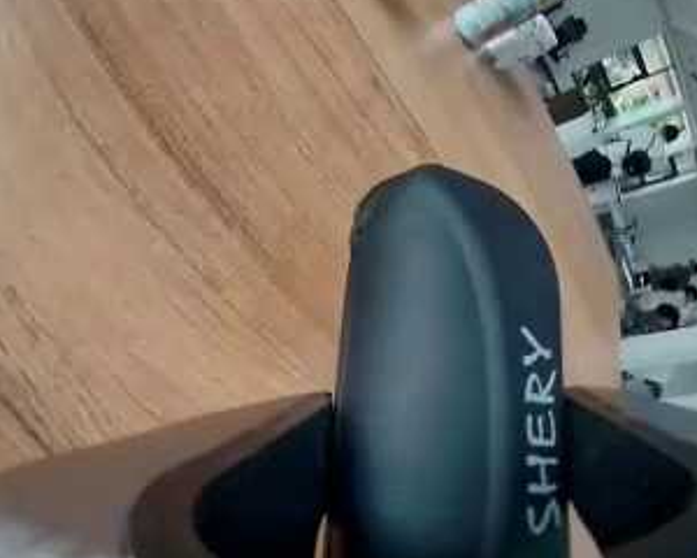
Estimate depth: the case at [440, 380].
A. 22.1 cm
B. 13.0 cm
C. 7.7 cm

C.

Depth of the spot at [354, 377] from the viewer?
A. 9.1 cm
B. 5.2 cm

A.

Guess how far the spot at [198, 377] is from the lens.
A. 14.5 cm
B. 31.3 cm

A.

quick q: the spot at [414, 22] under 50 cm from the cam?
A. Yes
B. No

A.

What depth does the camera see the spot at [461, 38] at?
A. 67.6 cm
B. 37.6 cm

B.

